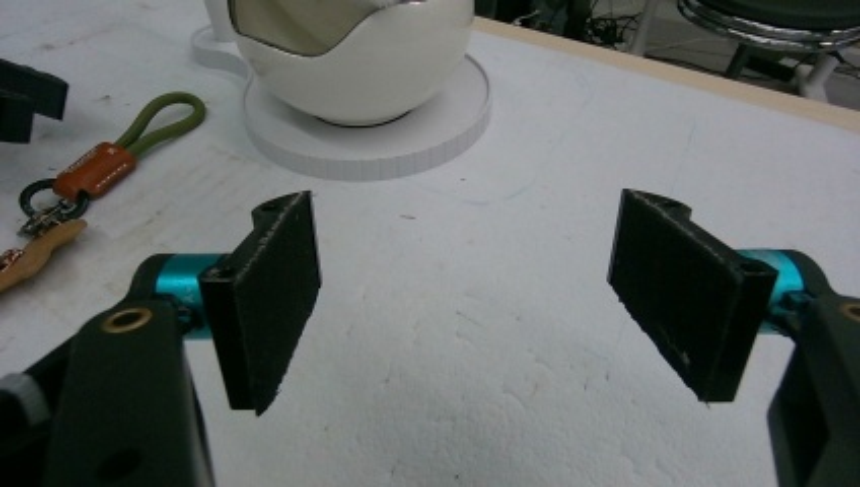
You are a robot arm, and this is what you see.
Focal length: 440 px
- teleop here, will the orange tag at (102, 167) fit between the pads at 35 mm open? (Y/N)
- Y
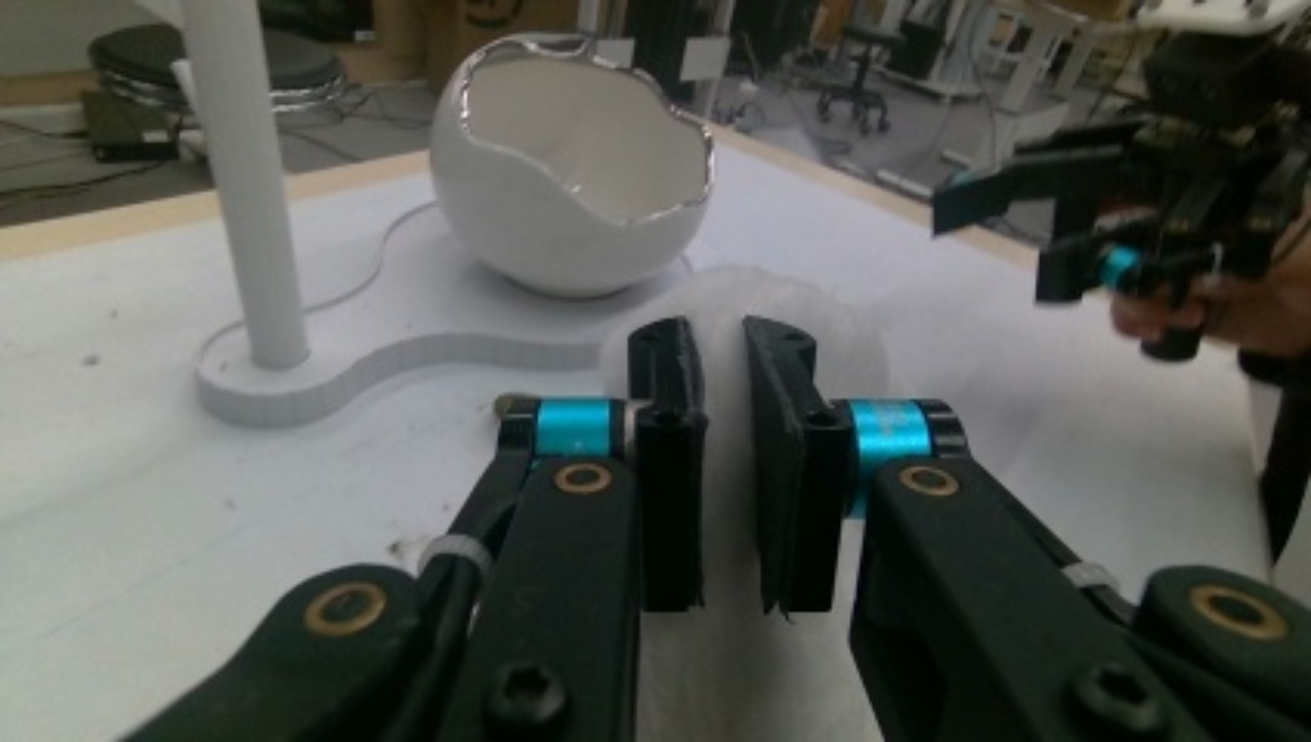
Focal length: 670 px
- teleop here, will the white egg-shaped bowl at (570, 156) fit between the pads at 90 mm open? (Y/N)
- N
